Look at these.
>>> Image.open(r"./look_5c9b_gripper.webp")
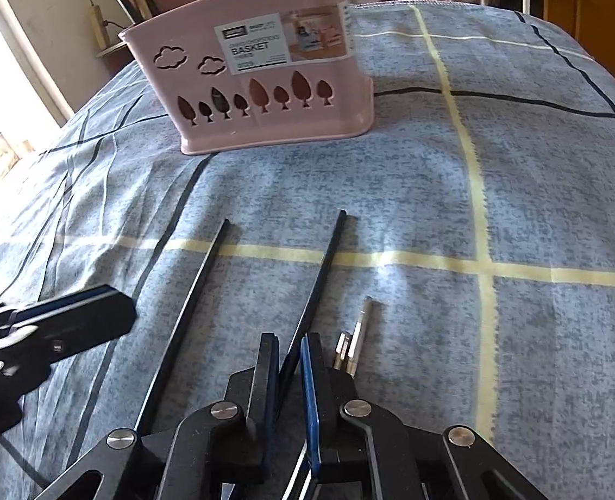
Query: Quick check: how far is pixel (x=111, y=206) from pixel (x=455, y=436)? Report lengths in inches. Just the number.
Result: 9.8
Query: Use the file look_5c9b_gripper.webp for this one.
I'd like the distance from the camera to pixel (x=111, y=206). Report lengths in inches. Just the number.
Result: 8.5
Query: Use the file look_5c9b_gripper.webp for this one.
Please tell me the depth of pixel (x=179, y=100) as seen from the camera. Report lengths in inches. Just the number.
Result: 8.0
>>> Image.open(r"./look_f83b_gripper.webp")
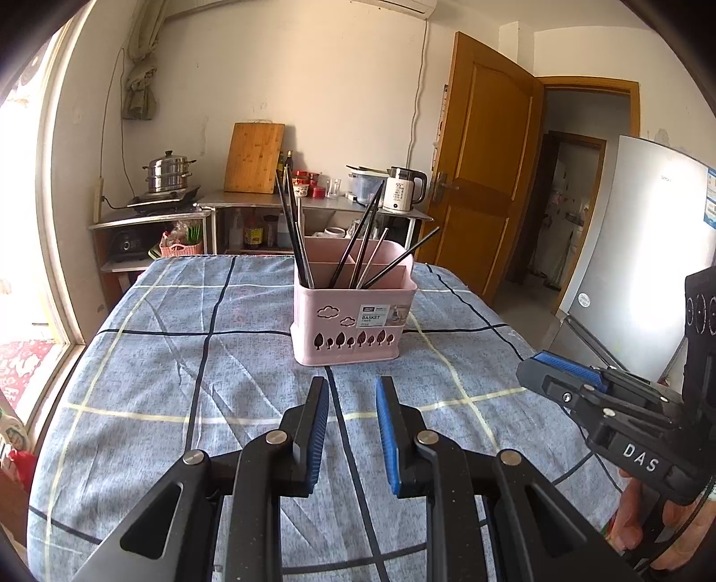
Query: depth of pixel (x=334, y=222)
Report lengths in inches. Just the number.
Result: 67.2
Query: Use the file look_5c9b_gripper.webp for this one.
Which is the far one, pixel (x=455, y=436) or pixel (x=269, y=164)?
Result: pixel (x=269, y=164)
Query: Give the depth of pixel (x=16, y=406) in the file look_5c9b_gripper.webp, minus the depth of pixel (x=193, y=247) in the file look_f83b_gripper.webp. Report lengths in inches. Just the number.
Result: -42.2
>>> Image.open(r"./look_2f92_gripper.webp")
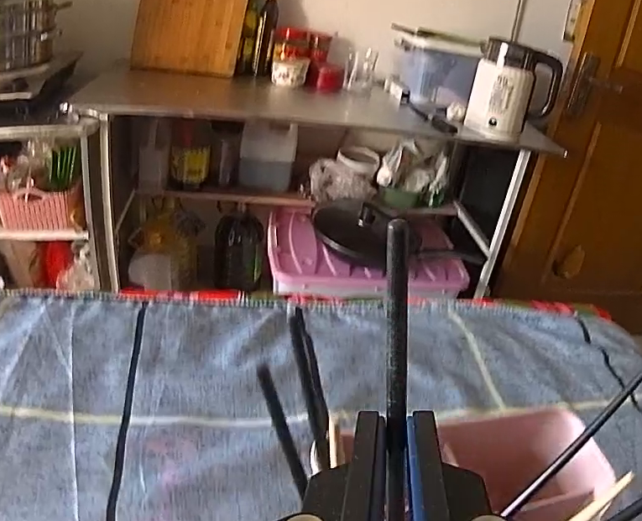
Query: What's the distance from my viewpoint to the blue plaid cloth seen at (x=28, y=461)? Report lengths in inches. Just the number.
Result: 12.8
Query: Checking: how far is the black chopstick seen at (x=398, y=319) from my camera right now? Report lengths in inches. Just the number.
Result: 5.0
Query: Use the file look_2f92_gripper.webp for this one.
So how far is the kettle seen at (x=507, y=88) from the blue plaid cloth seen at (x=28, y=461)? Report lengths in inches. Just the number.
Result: 45.4
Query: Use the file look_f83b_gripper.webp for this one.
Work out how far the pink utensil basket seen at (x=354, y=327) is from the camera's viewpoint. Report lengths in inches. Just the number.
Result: 13.4
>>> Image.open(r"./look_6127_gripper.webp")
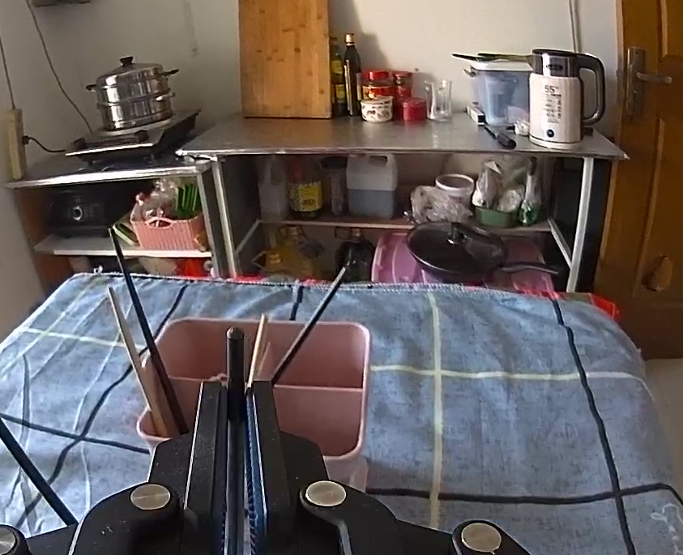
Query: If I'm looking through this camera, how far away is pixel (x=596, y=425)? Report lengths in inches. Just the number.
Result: 16.3
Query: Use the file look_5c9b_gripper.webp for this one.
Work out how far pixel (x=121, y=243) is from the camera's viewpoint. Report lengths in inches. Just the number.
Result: 7.4
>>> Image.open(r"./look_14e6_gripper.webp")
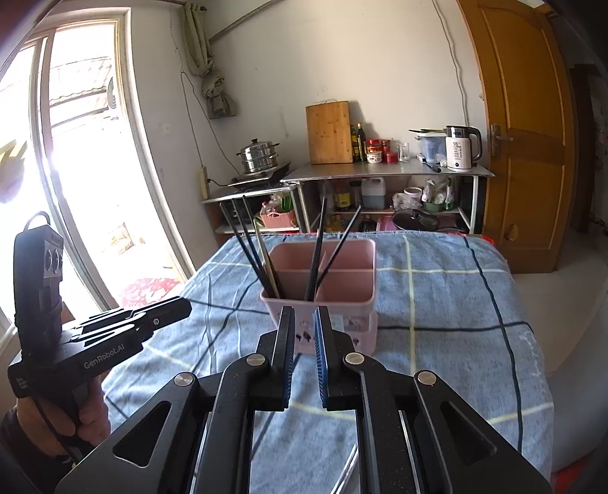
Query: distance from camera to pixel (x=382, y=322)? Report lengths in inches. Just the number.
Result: 13.9
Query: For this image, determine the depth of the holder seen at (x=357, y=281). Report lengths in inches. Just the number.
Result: 11.6
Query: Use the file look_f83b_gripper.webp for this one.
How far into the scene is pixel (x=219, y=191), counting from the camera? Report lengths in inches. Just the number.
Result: 53.8
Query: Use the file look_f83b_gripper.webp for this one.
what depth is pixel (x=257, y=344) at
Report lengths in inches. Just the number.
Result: 14.2
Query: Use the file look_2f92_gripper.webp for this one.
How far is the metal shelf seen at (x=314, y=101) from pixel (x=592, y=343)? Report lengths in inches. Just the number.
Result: 36.2
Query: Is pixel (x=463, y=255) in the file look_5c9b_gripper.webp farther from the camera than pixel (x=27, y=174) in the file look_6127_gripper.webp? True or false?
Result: false
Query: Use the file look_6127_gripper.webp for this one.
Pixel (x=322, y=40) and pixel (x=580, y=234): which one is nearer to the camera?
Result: pixel (x=580, y=234)
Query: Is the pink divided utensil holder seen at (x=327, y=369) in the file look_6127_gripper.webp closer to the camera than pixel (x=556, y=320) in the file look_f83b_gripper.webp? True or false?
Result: true
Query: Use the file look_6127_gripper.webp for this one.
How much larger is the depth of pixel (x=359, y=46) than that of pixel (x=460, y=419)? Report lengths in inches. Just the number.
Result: 42.1
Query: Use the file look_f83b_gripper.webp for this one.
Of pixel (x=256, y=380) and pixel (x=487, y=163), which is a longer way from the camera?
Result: pixel (x=487, y=163)
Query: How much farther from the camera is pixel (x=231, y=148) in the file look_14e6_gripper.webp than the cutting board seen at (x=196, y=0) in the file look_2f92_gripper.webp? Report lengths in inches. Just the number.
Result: 18.6
